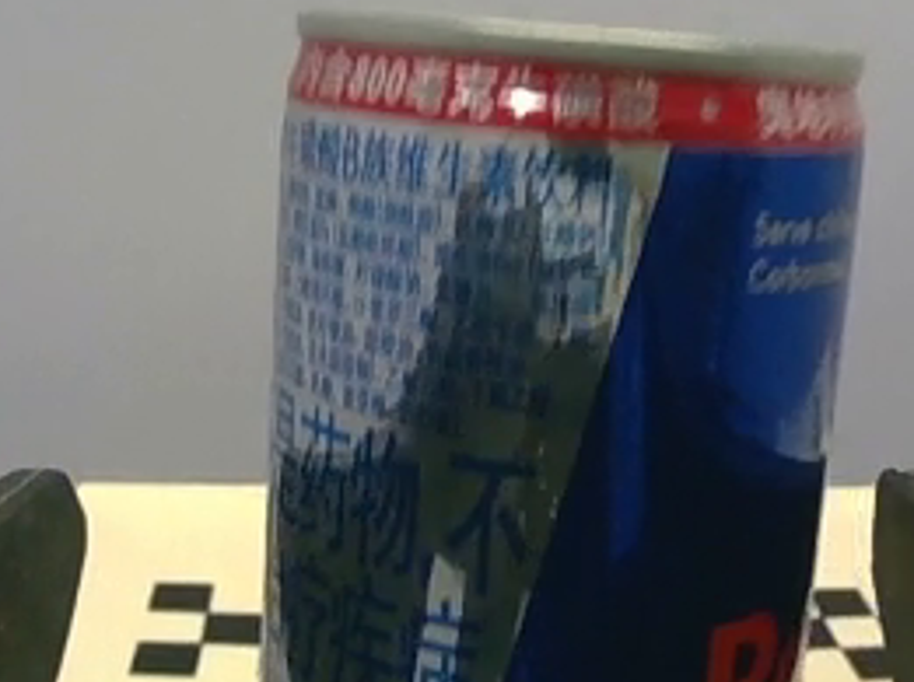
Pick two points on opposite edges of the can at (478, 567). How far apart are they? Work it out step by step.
True size ≈ 4.8 cm
Edges: (266, 557), (809, 583)
Size in the image = √((809 − 266)² + (583 − 557)²) = 544 px
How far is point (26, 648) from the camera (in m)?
0.133
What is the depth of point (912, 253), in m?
0.617
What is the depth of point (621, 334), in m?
0.105
